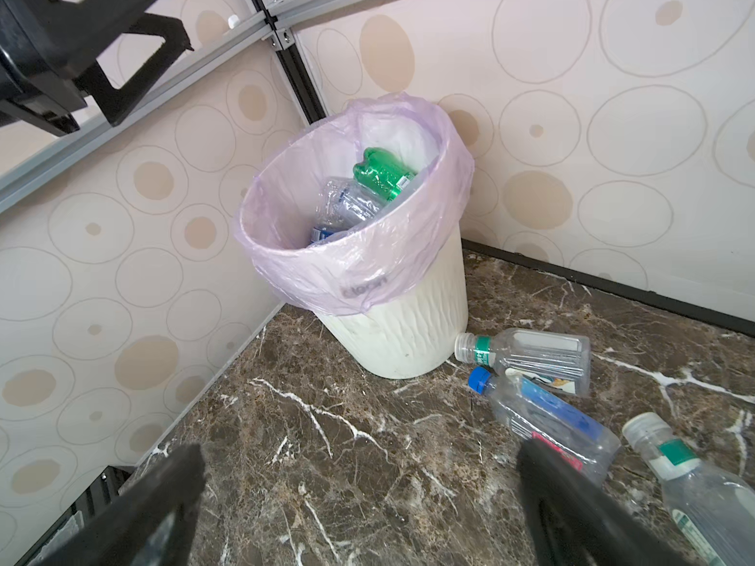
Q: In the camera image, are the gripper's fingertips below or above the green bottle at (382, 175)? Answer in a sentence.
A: In the camera image, the gripper's fingertips are below the green bottle at (382, 175).
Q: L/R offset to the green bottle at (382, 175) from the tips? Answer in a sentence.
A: The side offset from the fingertips to the green bottle at (382, 175) works out to 3.6 centimetres to the right.
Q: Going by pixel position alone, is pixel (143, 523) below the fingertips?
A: Yes.
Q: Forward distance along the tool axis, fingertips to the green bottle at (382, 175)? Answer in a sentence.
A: Along where the gripper points, the separation between its tips and the green bottle at (382, 175) is 40.9 centimetres.
